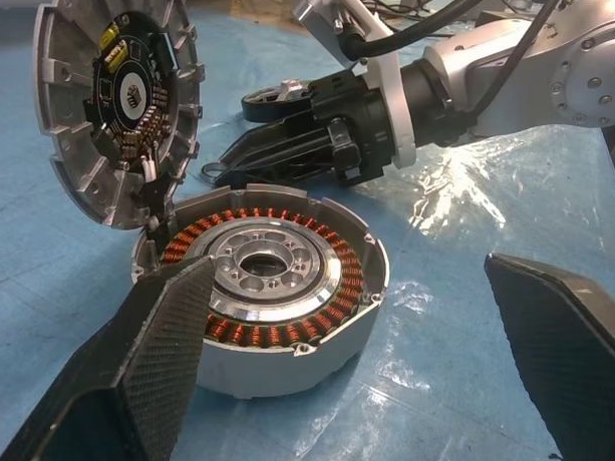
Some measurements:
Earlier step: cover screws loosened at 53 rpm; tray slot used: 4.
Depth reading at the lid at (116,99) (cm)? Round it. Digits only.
12
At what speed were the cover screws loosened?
The cover screws were loosened at 53 rpm.
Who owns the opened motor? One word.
Unknown
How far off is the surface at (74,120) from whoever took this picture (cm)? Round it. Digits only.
10
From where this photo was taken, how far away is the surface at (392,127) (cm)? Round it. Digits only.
21
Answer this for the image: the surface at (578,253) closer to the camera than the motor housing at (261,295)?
No.
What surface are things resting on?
They are on a shiny blue surface that looks like a plastic-covered table or floor.
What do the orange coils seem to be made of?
They seem to be made of copper wire.
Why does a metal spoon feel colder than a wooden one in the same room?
Metal conducts heat away from your hand faster than wood does.
